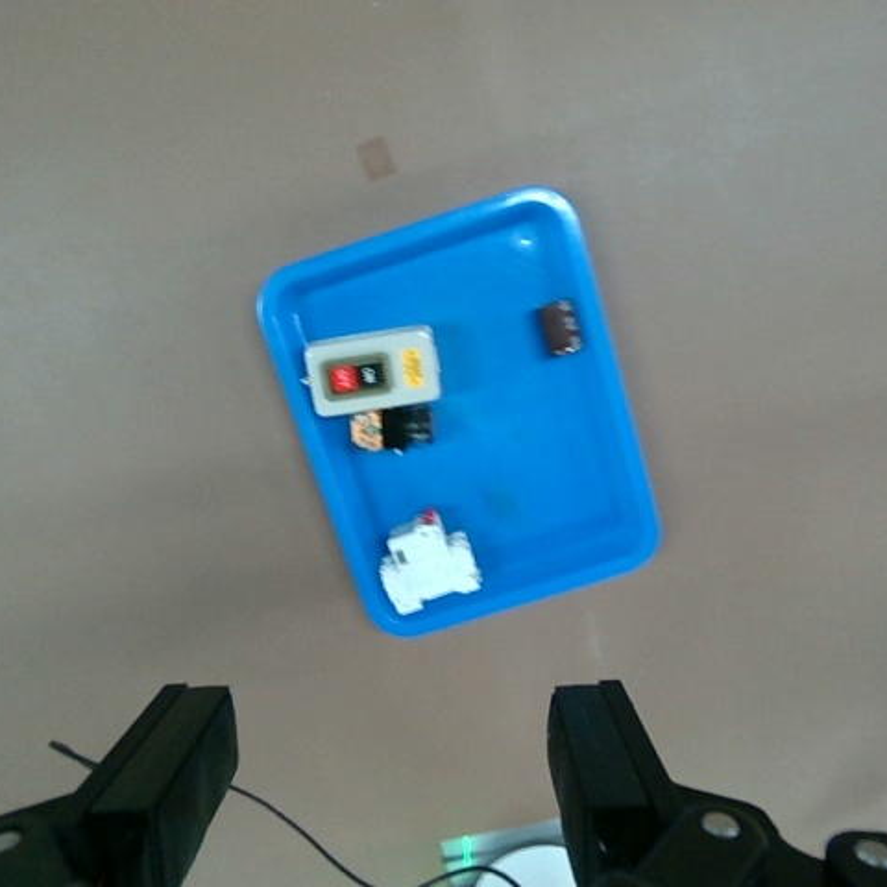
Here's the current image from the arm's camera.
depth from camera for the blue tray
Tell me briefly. It's about 24.8 inches away.
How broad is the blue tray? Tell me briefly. About 10.4 inches.
